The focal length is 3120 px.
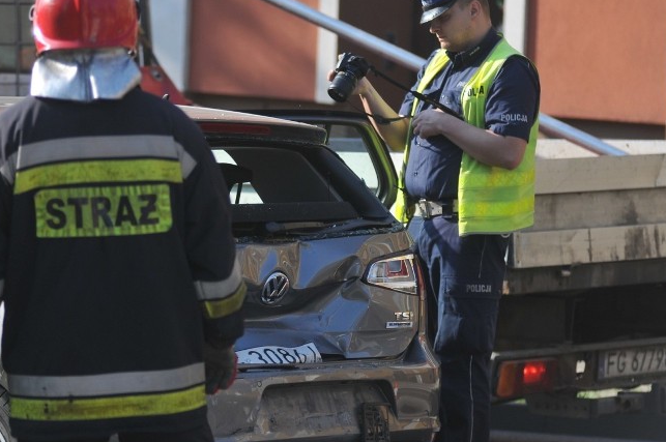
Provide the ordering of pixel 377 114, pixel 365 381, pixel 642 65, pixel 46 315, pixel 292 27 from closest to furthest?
pixel 46 315 → pixel 365 381 → pixel 377 114 → pixel 642 65 → pixel 292 27

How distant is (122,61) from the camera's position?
7.07 metres

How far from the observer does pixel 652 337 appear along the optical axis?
1422 cm

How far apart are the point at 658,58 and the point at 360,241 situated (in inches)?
412

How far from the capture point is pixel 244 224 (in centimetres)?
1005

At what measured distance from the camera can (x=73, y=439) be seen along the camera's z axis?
6956mm

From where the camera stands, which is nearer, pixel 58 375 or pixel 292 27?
pixel 58 375

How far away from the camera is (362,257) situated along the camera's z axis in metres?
10.3

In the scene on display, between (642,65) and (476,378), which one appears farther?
(642,65)

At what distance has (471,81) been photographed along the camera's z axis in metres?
11.5

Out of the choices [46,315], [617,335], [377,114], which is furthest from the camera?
[617,335]

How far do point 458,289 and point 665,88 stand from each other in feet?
30.8

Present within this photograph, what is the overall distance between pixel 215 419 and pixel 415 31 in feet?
58.4

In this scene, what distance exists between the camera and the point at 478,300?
1126 centimetres

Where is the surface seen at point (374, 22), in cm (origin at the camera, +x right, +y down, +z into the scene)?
(34, -163, 2560)

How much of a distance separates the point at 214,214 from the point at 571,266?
5675mm

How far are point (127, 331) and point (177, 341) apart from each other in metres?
0.14

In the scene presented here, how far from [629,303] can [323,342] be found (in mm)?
4637

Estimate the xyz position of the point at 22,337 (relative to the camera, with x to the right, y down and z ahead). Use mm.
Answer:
(-697, 263, 7001)

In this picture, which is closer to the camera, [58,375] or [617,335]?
[58,375]

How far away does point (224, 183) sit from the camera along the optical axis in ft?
24.4

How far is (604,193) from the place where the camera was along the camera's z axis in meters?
12.9

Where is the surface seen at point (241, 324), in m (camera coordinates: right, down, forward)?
(-0.21, 0.24, 7.35)
